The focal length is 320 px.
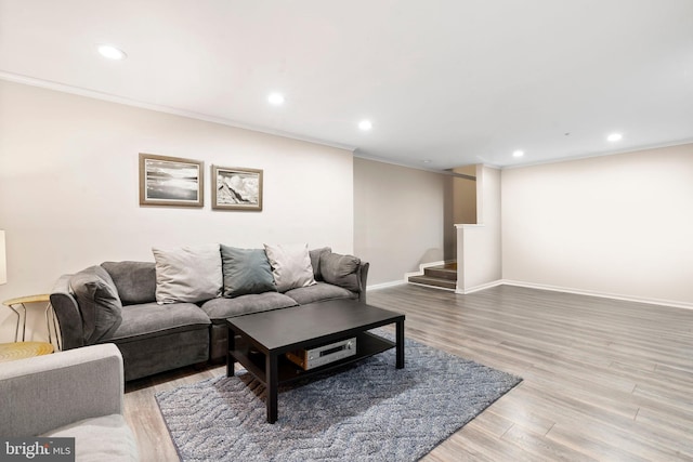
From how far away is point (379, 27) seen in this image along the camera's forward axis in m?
1.91

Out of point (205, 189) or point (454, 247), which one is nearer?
point (205, 189)

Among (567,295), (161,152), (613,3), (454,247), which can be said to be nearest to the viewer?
(613,3)

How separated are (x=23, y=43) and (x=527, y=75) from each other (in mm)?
3597

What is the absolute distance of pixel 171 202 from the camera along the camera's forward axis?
3.24 metres

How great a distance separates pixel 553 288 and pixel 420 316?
321 cm

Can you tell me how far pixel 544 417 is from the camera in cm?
190

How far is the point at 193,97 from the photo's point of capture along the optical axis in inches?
117

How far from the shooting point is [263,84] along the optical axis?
269 centimetres

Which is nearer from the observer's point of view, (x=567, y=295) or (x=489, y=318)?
(x=489, y=318)

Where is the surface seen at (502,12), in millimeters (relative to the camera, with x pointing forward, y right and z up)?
(1764, 871, 1217)

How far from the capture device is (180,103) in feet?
10.1

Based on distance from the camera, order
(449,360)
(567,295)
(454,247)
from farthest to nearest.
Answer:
(454,247) → (567,295) → (449,360)

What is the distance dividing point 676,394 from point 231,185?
4.19 m

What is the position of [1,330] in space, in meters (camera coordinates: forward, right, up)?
(2.50, -2.72, -0.79)

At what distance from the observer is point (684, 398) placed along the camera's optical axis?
82.8 inches

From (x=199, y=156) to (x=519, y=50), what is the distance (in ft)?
10.1

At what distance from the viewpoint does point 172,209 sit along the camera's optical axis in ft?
10.7

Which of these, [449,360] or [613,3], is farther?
[449,360]

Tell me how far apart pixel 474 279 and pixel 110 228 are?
532 cm

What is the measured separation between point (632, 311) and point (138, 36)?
20.1 feet

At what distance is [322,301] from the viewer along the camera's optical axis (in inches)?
127

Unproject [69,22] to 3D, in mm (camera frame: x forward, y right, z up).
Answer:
(1870, -1632, 1233)
